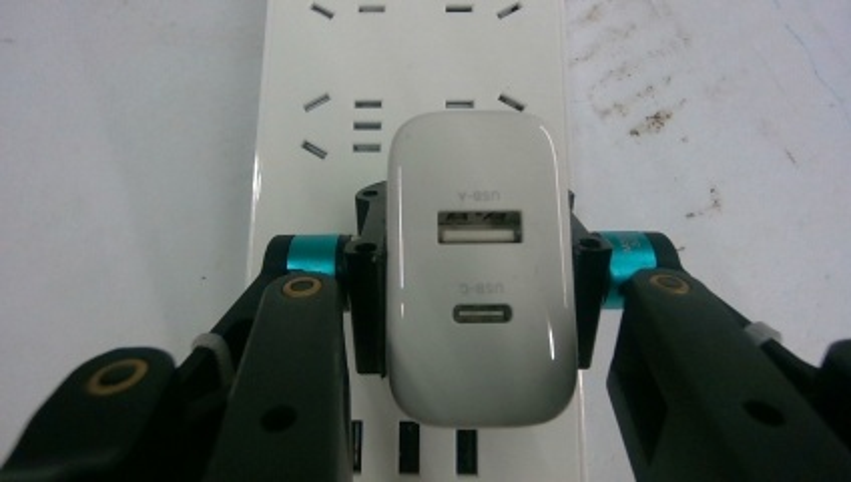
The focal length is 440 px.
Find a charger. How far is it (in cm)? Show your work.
Location: (480, 272)
Endpoints: (482, 113), (482, 426)
Size in pixels = 426 - 113 = 313 px
Real size: about 5.8 cm
Distance = focal length * real size / size in pixels = 440 * 5.8 / 313 = 8.2 cm
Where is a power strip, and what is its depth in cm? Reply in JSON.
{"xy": [374, 63], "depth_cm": 12.2}
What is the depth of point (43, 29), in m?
0.158
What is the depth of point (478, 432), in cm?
10.5
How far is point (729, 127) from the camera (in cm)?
14.8
